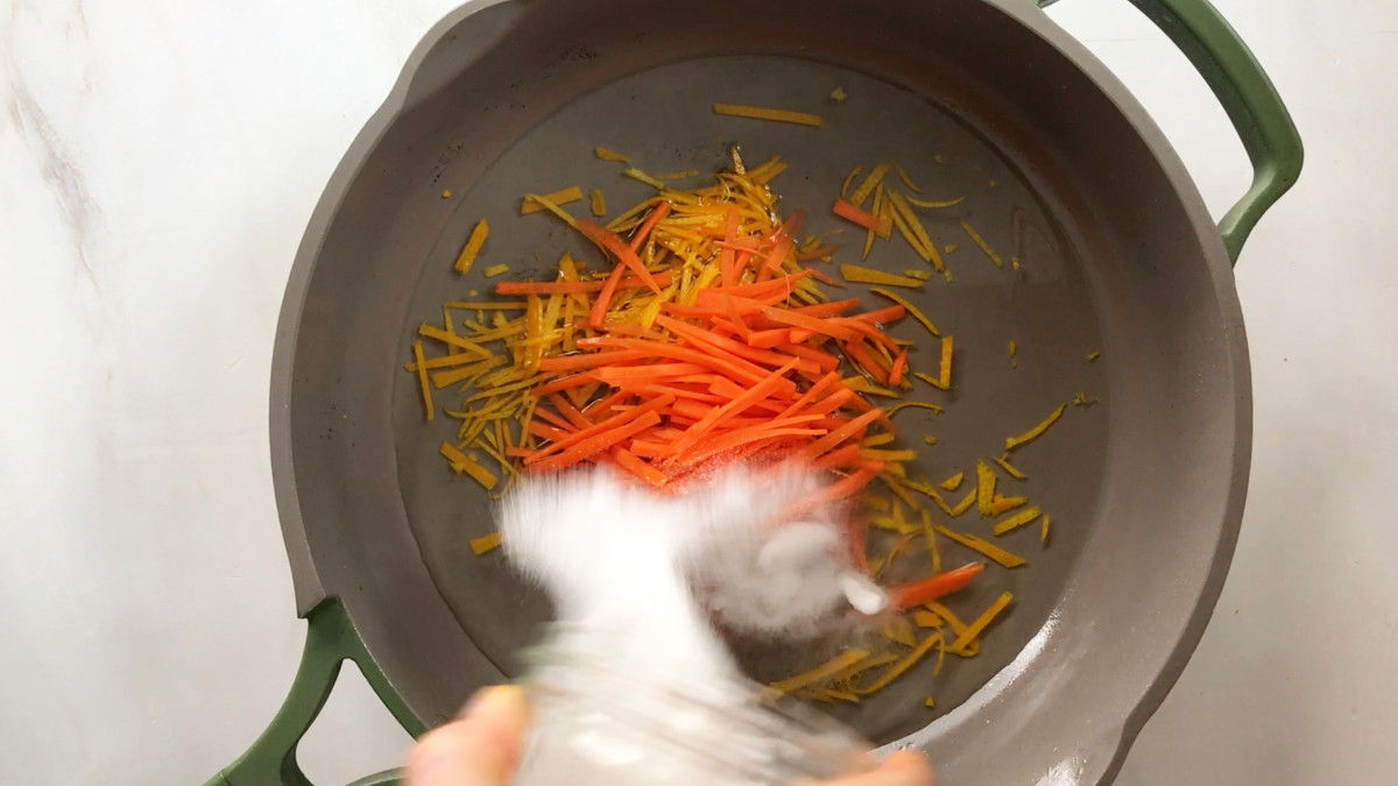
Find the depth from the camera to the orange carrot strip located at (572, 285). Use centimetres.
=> 28.5 cm.
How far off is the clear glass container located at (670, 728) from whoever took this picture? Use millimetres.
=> 213 mm.
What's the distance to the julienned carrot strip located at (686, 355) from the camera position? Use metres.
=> 0.272 m.
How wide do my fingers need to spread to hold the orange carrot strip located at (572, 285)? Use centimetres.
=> 0.4 cm.
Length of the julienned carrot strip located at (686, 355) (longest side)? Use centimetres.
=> 5.8 cm.
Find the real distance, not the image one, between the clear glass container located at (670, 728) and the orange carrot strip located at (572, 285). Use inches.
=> 5.0 in.
